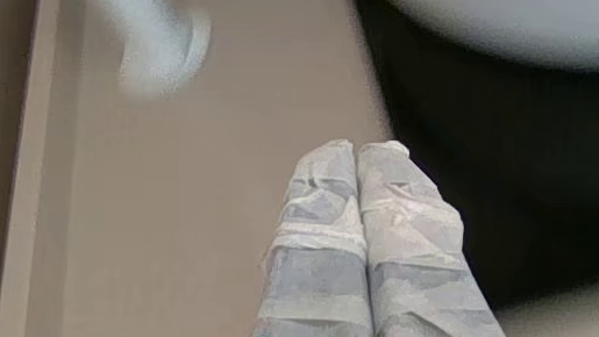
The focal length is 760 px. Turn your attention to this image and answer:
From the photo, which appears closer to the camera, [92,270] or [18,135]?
[92,270]

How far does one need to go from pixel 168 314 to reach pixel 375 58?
0.169 m

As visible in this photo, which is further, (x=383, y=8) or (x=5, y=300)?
(x=383, y=8)

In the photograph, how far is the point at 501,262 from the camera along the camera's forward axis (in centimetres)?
31.5

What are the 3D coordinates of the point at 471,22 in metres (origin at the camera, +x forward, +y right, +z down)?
(0.372, 0.083, -0.070)

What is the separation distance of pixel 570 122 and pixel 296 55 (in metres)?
0.152

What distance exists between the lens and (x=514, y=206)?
0.330 meters

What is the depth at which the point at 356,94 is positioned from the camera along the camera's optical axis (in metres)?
0.393

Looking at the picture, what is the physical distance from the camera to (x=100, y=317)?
0.350 meters

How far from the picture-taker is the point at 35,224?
366mm

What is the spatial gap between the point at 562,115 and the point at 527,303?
0.319ft

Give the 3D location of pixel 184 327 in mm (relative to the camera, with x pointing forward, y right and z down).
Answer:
(335, -52, 71)

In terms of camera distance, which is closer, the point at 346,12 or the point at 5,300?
the point at 5,300

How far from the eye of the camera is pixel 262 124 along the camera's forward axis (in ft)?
1.306

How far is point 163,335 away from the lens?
336 millimetres

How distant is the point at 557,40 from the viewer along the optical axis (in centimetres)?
35.5

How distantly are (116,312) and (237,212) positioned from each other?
0.074 m

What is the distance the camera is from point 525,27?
35.6 centimetres

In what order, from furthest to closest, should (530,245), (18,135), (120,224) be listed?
1. (18,135)
2. (120,224)
3. (530,245)

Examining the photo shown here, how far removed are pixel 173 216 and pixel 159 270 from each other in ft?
0.100

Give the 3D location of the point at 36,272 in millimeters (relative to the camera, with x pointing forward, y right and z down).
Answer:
(351, -123, 49)

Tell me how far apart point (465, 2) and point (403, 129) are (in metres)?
0.066

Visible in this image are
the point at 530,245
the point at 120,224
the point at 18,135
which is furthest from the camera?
the point at 18,135
